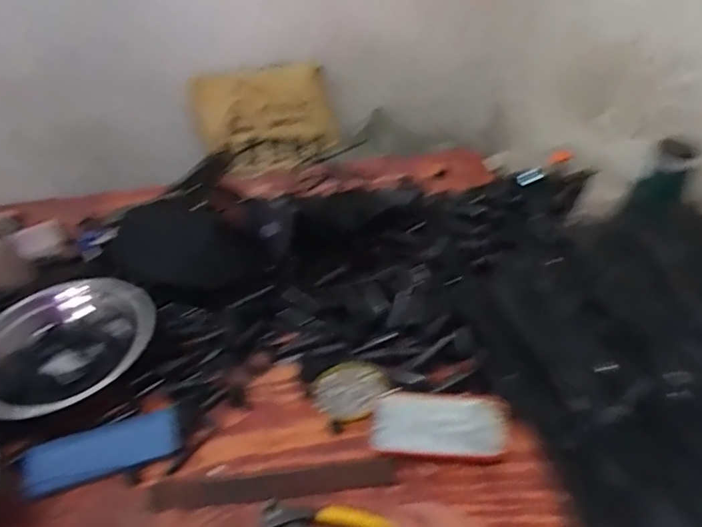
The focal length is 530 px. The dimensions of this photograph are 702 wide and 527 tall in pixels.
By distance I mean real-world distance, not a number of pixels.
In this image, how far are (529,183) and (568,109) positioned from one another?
1.366ft

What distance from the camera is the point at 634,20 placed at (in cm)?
100.0

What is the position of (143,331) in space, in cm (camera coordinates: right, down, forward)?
(-26.9, 8.8, 68.3)

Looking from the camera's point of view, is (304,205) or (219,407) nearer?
(219,407)

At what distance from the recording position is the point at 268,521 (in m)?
0.538

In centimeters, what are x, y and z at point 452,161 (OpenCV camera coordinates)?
(22.7, -22.7, 118.6)

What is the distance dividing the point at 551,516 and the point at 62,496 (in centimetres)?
52.0

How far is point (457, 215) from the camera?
3.135 ft

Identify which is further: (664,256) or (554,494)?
(664,256)

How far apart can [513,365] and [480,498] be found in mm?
168

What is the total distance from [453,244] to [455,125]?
1544 millimetres

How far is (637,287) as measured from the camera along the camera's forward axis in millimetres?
640

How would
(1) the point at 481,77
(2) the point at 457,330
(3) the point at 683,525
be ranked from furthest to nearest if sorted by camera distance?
(1) the point at 481,77 > (2) the point at 457,330 > (3) the point at 683,525

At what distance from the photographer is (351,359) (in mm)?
706

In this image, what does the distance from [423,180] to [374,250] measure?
0.316 metres

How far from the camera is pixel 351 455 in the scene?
59.7 cm

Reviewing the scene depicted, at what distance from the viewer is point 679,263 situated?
0.640 m

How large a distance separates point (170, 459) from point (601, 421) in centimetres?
48.0

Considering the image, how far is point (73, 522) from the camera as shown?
56.5 cm

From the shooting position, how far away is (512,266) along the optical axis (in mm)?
779

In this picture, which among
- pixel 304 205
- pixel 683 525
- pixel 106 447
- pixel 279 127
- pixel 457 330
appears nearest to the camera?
pixel 683 525

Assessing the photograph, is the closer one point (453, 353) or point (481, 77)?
point (453, 353)

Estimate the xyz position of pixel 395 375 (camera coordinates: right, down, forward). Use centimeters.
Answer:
(5.6, 14.4, 67.7)
